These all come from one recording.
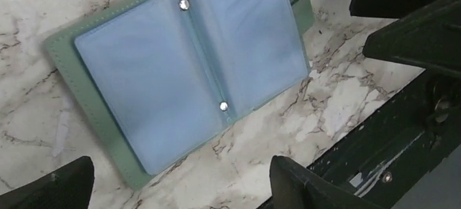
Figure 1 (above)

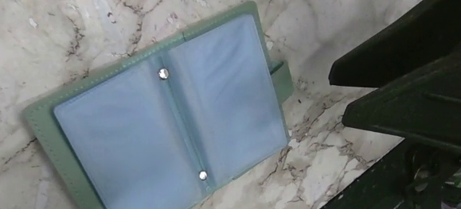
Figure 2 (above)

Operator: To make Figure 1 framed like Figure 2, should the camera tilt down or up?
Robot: up
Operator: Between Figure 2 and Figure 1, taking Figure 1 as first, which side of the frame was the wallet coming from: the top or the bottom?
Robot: the top
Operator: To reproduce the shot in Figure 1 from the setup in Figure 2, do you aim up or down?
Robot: down
